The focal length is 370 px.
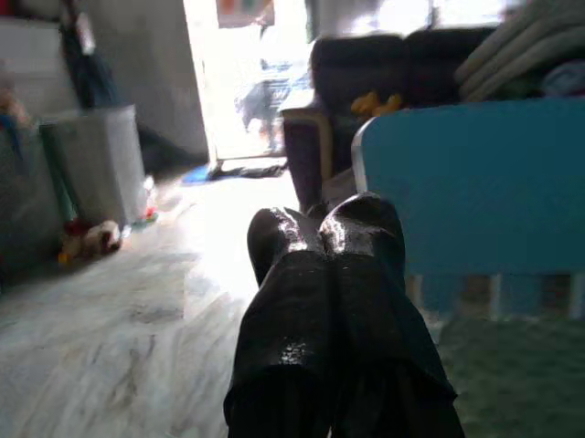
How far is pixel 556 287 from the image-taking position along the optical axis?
41.6 cm

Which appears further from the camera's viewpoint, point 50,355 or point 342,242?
point 50,355

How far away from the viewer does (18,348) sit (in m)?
0.998

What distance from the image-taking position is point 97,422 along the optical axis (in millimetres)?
794

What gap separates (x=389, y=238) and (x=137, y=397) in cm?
93.8

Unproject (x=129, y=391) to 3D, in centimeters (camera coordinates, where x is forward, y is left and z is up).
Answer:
(85.5, 38.5, -39.3)

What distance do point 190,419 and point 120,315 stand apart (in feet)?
1.497

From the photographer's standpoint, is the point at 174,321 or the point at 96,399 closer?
the point at 96,399

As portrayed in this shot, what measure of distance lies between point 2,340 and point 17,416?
0.315m

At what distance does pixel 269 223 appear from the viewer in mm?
90

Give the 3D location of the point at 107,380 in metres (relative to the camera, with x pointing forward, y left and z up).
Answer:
(0.884, 0.451, -0.380)

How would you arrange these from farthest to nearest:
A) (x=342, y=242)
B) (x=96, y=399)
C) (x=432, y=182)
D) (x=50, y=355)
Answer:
(x=50, y=355), (x=96, y=399), (x=432, y=182), (x=342, y=242)

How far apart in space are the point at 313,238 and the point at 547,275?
0.434m

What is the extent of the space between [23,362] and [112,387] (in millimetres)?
284

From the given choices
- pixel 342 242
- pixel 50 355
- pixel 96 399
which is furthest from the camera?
pixel 50 355

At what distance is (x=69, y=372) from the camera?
91.2 centimetres

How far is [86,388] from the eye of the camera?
86.8 centimetres

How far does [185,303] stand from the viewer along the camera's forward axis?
1.140 meters

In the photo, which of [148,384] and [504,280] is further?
[148,384]

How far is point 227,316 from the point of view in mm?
1072

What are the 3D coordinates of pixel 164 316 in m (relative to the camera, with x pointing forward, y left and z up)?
(1.090, 0.386, -0.279)

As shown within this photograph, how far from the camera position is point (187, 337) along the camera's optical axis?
1002mm

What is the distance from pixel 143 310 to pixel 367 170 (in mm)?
950
